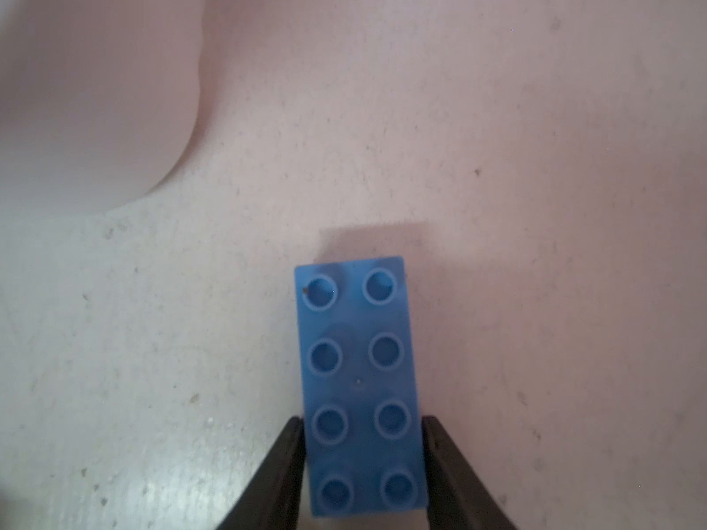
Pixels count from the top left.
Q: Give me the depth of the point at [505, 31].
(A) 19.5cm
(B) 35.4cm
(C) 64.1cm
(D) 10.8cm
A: (D)
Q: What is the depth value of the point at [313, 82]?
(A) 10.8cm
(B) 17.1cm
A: (A)
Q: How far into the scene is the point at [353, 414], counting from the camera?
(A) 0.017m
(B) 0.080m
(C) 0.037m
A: (B)
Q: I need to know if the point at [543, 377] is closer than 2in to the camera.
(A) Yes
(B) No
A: (B)
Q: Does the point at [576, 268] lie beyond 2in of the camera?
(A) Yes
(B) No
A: (A)
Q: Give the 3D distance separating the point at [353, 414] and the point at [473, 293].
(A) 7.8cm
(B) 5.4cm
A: (B)
